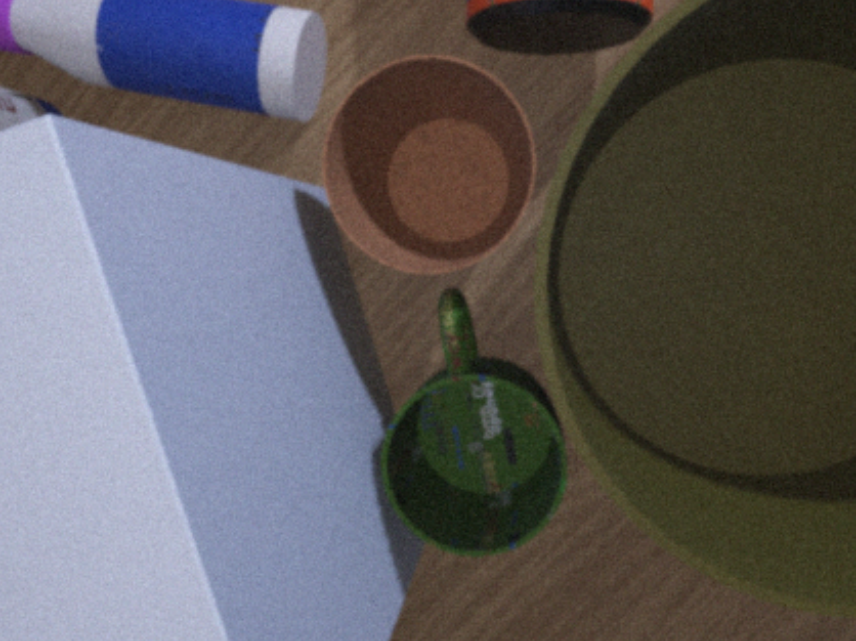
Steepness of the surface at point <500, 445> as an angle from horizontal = 0 degrees
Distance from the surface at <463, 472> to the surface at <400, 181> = 14 centimetres
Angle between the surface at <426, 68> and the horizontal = 84 degrees
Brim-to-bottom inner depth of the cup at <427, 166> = 7 centimetres
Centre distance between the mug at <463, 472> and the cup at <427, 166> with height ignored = 12 centimetres
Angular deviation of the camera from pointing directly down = 9 degrees
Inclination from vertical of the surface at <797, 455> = 90 degrees
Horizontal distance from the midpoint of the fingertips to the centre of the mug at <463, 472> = 3 centimetres
